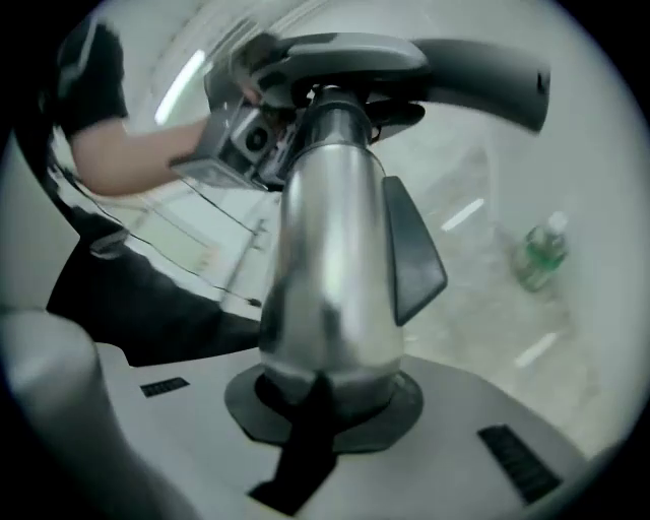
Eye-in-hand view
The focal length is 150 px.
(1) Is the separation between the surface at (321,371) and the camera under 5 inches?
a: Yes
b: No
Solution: a: Yes
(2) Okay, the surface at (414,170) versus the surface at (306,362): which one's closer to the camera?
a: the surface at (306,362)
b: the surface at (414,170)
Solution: a: the surface at (306,362)
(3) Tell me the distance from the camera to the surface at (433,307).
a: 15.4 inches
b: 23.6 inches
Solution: a: 15.4 inches
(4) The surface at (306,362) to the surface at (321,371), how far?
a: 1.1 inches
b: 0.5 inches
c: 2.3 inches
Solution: b: 0.5 inches
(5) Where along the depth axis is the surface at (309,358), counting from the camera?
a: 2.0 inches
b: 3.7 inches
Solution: b: 3.7 inches
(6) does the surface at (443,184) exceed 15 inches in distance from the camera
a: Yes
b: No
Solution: a: Yes
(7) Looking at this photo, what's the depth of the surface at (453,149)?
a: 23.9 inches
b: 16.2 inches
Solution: a: 23.9 inches
